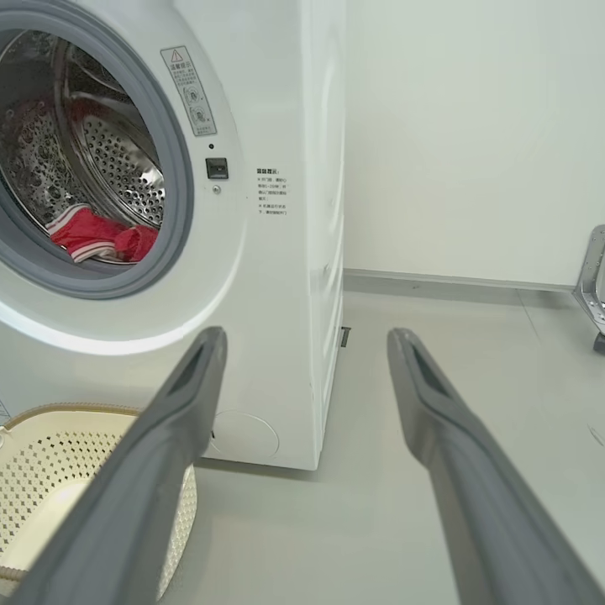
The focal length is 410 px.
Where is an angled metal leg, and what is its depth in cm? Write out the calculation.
Position in the image: (595, 307)
Edges: (590, 237), (602, 354)
Apparent size = sqrt((602 - 590)^2 + (354 - 237)^2) = 118 px
Physical size: about 25.5 cm
Distance = focal length * physical size / apparent size = 410 * 25.5 / 118 = 88.6 cm
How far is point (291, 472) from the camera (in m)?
0.65
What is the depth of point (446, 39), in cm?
74.7
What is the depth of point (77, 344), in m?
0.56
